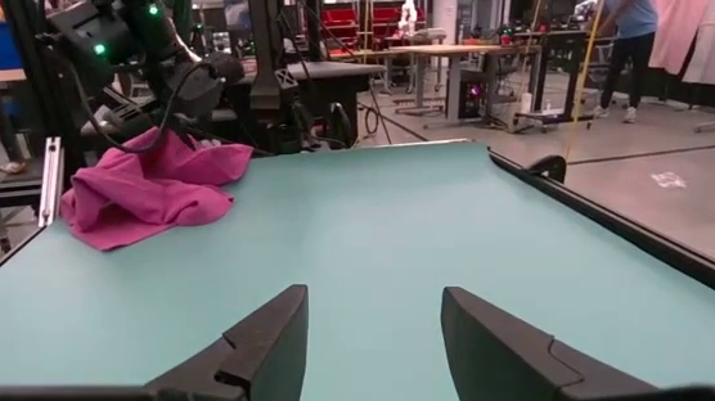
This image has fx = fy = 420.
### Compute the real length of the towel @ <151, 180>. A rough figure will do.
29 cm.

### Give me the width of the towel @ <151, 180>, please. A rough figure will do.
12 cm.

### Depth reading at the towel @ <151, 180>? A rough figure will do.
60 cm.

